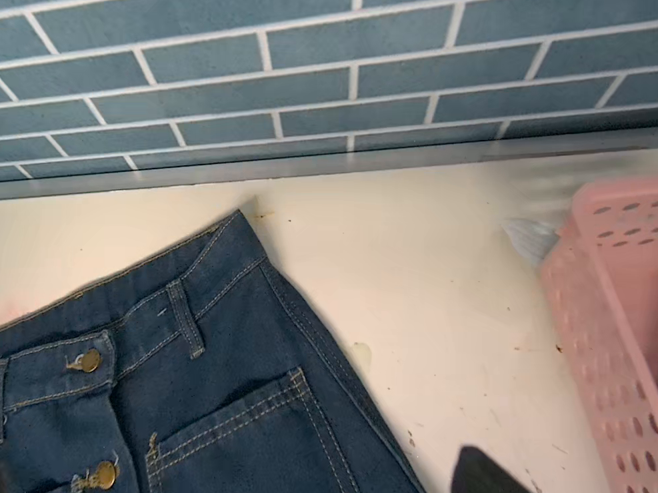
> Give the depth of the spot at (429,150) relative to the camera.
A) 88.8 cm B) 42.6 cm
B) 42.6 cm
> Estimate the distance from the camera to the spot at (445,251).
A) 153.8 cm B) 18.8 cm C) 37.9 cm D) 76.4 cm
C) 37.9 cm
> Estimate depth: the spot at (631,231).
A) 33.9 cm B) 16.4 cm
A) 33.9 cm
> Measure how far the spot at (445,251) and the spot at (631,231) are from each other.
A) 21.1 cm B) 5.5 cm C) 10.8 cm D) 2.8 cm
C) 10.8 cm
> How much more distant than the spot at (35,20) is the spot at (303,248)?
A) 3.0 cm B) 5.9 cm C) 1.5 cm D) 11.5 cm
D) 11.5 cm
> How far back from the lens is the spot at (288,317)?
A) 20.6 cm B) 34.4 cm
B) 34.4 cm
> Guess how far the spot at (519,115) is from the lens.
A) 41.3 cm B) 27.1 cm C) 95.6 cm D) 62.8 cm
A) 41.3 cm
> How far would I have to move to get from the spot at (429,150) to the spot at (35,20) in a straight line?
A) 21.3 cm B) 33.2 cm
B) 33.2 cm
